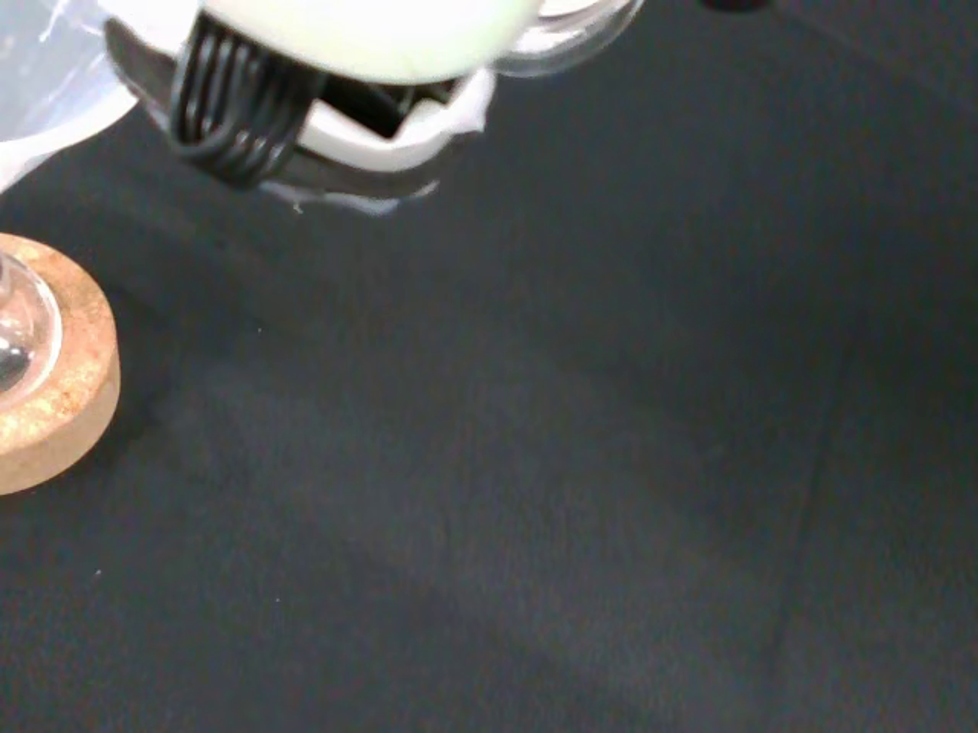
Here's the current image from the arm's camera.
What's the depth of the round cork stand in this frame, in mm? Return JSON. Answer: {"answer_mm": 264}
